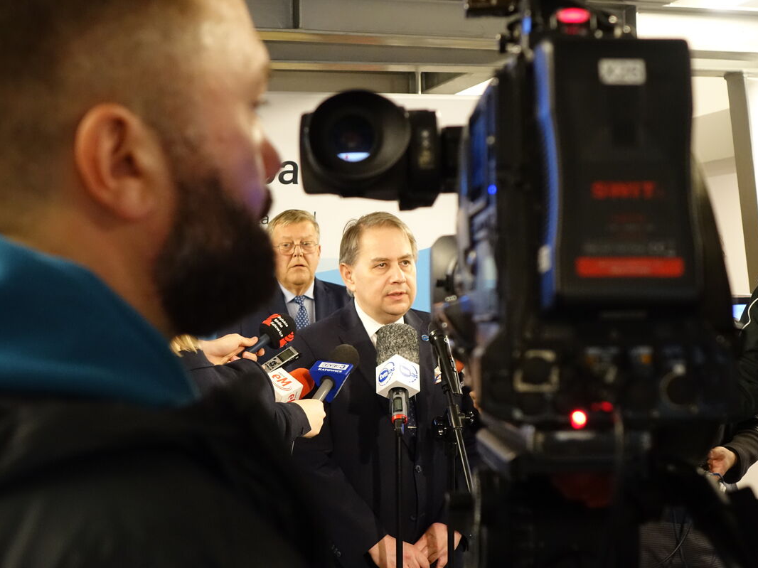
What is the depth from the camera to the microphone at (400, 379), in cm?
280.0
